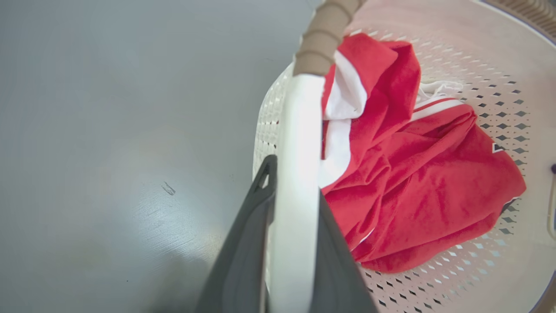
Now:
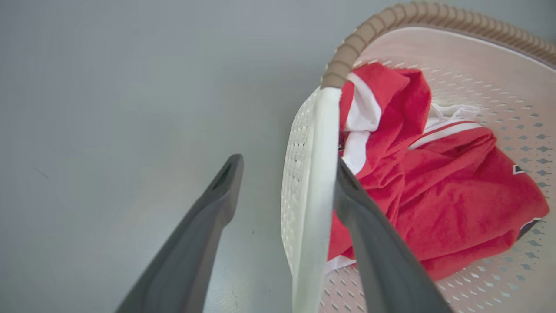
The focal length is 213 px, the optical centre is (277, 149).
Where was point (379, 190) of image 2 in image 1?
[364, 187]
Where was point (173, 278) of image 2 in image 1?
on the gripper
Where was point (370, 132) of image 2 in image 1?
[352, 119]
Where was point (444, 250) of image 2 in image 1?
[427, 237]
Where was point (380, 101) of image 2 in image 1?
[366, 82]
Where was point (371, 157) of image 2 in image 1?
[355, 150]
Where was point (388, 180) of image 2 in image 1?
[374, 175]
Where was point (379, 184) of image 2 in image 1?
[365, 181]
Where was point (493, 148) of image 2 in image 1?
[473, 127]
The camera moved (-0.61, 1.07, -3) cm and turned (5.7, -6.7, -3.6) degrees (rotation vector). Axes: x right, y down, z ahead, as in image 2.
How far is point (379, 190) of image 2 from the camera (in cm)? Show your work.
Same point in image 1: (364, 187)
Lens distortion: small
Without the rotation = (364, 187) rotated by (-5.7, 6.7, 3.6) degrees = (394, 219)
Shift in y = 219 - 190 = 29 px
Pixels from centre = 219 - 149 = 70 px
Depth = (focal length × move down - pixels from centre × move ahead) / shift = (213 × 1.07 - 70 × (-3)) / 29 = (227.91 - (-210)) / 29 = 437.91 / 29 = 15.1 cm
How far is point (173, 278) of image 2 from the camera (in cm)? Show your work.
Same point in image 1: it moves with the camera, so can't triangulate
Depth ≈ 5.7 cm
